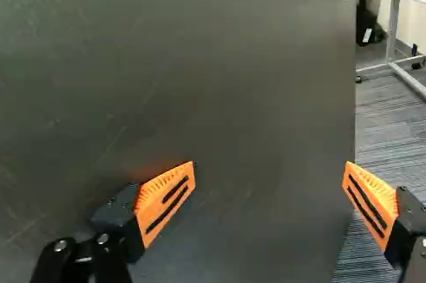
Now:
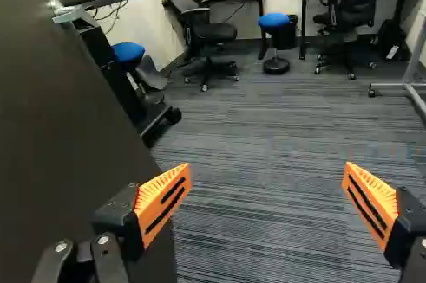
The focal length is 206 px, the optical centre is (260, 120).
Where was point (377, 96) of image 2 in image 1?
[364, 81]
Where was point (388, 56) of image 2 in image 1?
[364, 40]
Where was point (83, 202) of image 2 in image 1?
hidden
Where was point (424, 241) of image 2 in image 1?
on the gripper
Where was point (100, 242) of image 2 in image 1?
on the gripper
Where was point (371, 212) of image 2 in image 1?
on the gripper
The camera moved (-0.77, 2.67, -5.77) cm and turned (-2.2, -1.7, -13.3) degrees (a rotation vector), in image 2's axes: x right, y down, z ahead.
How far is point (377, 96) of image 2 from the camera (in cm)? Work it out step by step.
In image 1: (364, 81)
Lens distortion: small
Corrected for the turn = (364, 81) rotated by (2.2, 1.7, 13.3) degrees = (380, 98)
Disparity in x = 380 - 377 = 3 px, too small to triangulate
Depth ≈ 180.7 cm
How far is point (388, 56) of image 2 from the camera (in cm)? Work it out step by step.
In image 1: (364, 40)
Lens distortion: small
Corrected for the turn = (364, 40) rotated by (2.2, 1.7, 13.3) degrees = (390, 57)
Disparity in x = 390 - 388 = 2 px, too small to triangulate
Depth ≈ 227.6 cm
